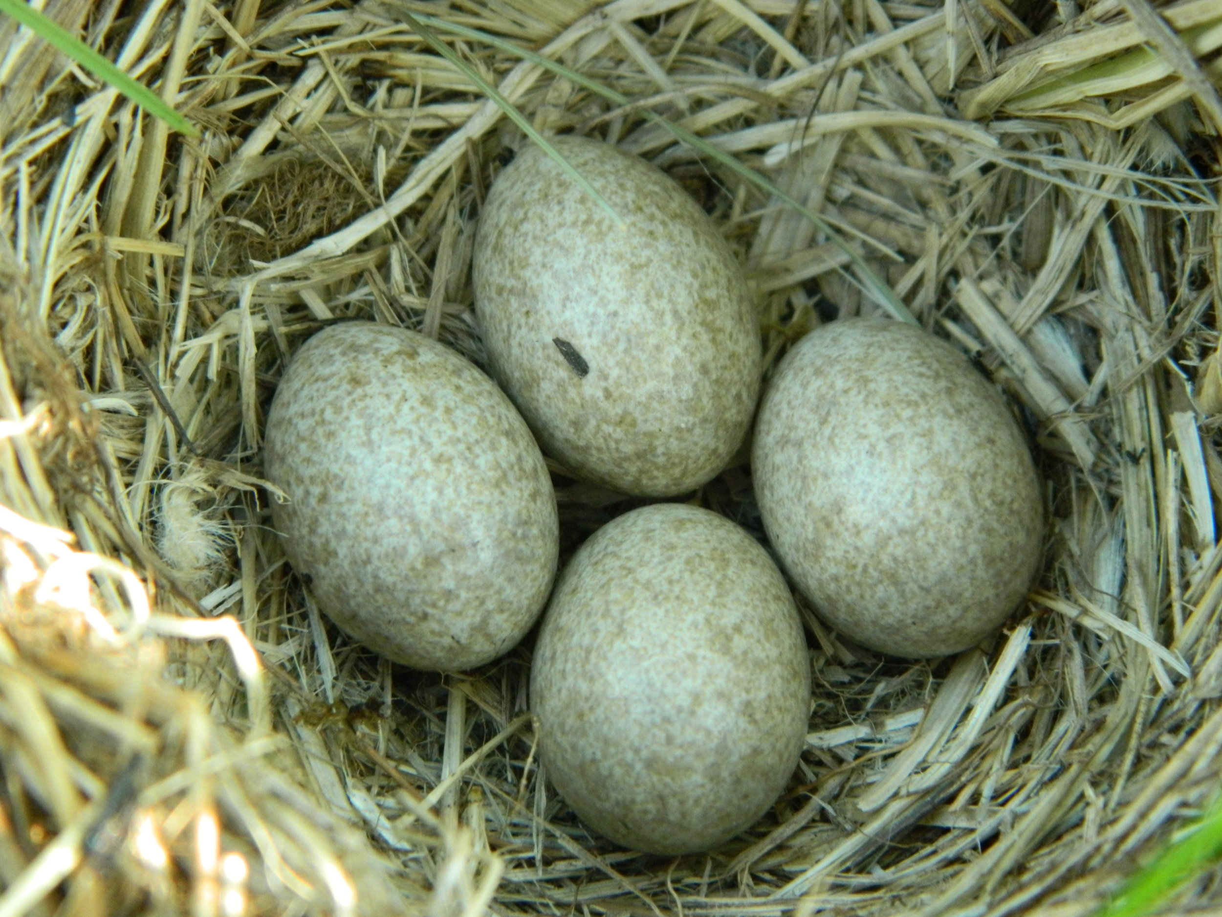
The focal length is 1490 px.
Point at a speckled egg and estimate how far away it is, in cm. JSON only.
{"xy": [616, 321], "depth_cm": 10.2}
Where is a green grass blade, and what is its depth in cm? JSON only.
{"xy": [700, 147], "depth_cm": 10.9}
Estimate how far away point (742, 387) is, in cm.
10.7
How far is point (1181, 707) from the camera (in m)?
0.09
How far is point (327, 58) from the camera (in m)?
0.11
